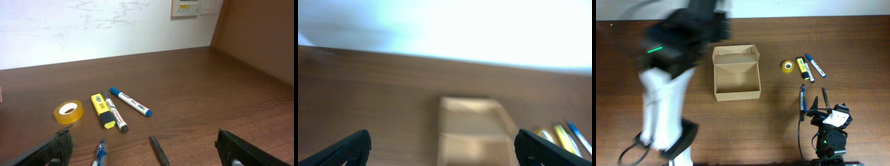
How far away does the black pen at pixel column 158, row 150 sit from the point where this was shot?
1) 1.06 m
2) 0.12 m
3) 0.52 m
4) 0.25 m
Answer:
4) 0.25 m
What is the separation between the fingertips and the blue pen at pixel column 100, row 155?
1) 0.09 m
2) 0.18 m
Answer:
2) 0.18 m
Please give the horizontal and the vertical move that line up the jaws with the black pen at pixel column 158, row 150.
1) 0.02 m to the left, then 0.14 m up
2) 0.02 m to the right, then 0.14 m up
3) 0.02 m to the right, then 0.14 m down
4) 0.02 m to the left, then 0.14 m down
Answer:
3) 0.02 m to the right, then 0.14 m down
